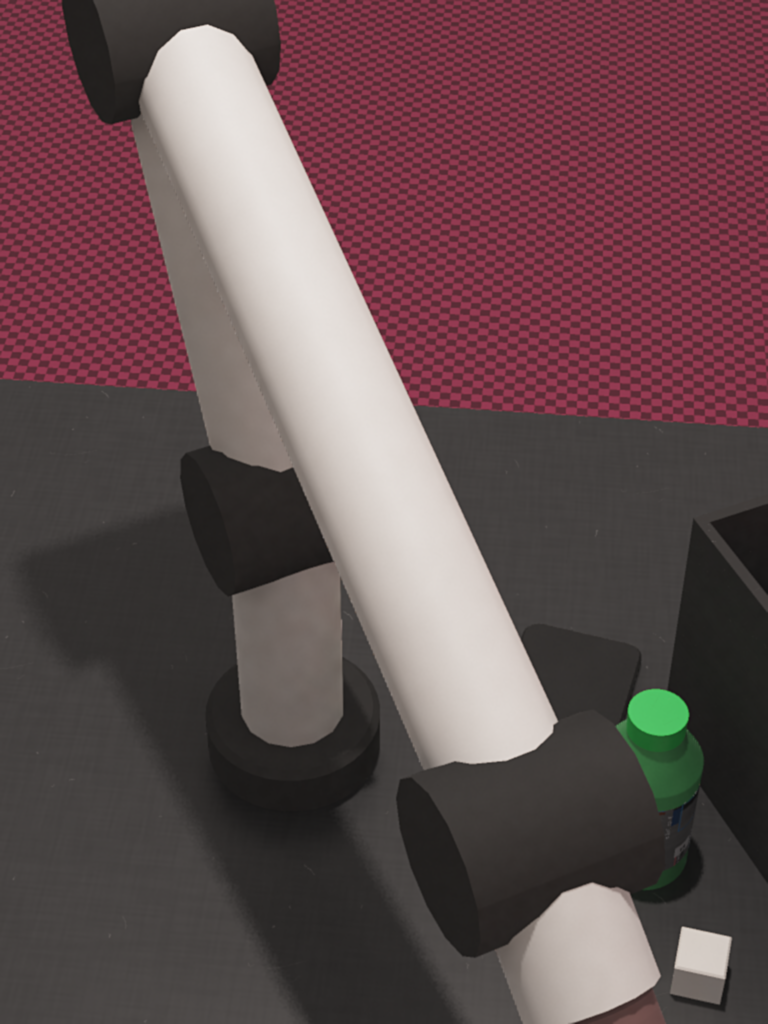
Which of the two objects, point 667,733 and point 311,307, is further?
point 667,733

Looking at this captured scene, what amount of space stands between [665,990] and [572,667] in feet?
0.704

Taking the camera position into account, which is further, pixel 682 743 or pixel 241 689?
pixel 241 689

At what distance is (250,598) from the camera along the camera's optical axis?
1.002 m

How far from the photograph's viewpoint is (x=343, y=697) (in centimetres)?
110.0

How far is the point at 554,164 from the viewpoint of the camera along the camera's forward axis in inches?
118.59

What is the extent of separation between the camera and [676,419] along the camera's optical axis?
259.0 cm

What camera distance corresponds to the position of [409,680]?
78.0 centimetres

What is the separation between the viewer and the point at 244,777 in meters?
1.073

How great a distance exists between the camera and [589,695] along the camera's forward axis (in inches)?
44.73

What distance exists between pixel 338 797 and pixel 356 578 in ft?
1.029

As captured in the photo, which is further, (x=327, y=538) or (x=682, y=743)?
(x=682, y=743)

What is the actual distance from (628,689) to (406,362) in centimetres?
156.9

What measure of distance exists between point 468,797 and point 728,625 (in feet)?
1.000

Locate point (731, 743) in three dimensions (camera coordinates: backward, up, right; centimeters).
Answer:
(-104.4, -12.3, 18.4)

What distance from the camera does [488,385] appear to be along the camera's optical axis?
263.9 cm

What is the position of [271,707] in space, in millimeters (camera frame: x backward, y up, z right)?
(-1055, -105, -60)
